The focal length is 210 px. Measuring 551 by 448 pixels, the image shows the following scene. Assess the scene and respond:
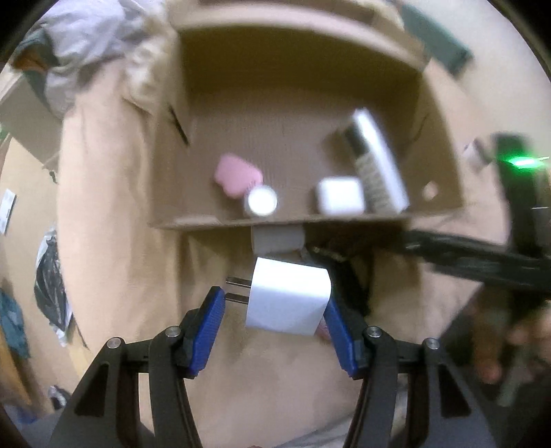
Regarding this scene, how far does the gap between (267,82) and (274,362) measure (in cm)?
31.0

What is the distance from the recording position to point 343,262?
209mm

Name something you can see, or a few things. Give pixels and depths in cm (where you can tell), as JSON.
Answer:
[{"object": "white charger plug", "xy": [288, 298], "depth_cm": 10.5}, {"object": "cardboard box", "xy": [276, 217]}]

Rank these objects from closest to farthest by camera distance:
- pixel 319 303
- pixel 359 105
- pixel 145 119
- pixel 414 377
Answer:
pixel 414 377 → pixel 319 303 → pixel 145 119 → pixel 359 105

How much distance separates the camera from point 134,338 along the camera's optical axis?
158 millimetres

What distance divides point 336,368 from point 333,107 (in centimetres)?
31.3

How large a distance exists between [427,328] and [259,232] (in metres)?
0.258

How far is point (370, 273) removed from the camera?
0.705ft

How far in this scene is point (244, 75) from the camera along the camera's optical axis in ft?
0.641

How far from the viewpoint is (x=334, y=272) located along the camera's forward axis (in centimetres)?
20.3

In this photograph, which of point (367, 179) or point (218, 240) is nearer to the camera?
point (218, 240)

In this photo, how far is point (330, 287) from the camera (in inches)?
4.26

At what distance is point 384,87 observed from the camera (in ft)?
0.679

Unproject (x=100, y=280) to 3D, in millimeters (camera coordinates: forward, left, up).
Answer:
(164, 182, -48)

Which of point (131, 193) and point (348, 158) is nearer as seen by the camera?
point (131, 193)

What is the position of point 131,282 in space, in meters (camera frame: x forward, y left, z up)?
(0.171, 0.139, -0.047)

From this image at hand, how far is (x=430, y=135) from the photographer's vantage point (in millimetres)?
182

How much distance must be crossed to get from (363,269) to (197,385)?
0.211m
